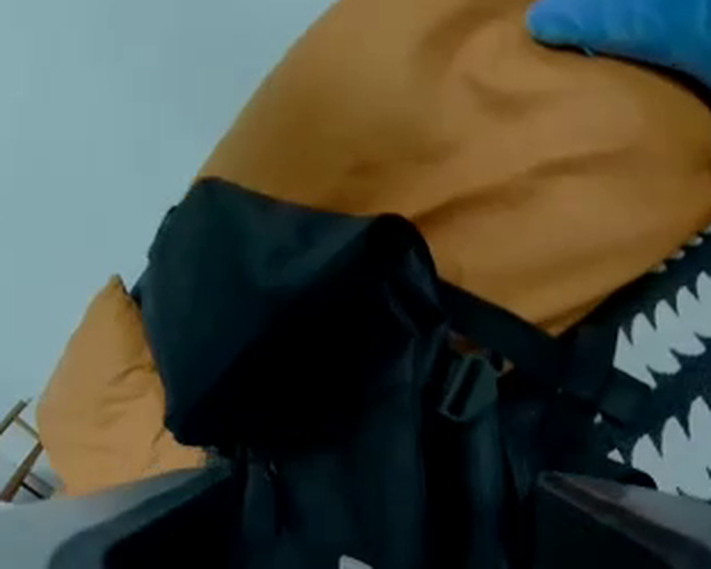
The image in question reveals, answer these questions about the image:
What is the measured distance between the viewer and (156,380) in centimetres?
49.5

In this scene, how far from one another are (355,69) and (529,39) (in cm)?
13.8

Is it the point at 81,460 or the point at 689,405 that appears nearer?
the point at 689,405

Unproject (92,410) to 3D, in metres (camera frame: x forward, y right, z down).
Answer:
(0.480, -0.444, 0.202)

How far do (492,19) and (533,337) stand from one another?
0.238 m

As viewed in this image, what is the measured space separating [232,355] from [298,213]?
9.1 centimetres

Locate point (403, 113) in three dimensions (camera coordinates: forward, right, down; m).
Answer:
(0.251, 0.036, -0.132)

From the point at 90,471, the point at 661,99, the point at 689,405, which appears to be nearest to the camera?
the point at 689,405

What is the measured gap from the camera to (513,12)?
8.35 inches

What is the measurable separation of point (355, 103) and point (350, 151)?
0.040 meters

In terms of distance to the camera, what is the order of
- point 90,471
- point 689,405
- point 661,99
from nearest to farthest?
point 689,405 < point 661,99 < point 90,471

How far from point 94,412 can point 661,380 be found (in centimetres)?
71.6

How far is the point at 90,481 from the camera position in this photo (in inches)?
18.96

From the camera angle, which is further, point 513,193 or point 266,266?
point 513,193

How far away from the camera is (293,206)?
0.665 ft

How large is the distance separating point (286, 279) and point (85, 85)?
21.21 inches

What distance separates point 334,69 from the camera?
0.894 feet

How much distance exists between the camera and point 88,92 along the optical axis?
422 millimetres

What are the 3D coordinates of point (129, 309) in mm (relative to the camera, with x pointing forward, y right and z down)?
(522, -379, 37)

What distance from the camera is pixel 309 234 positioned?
0.188 meters

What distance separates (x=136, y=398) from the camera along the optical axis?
474 millimetres

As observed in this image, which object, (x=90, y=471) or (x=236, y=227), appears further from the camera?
(x=90, y=471)

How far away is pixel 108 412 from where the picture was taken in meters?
0.471
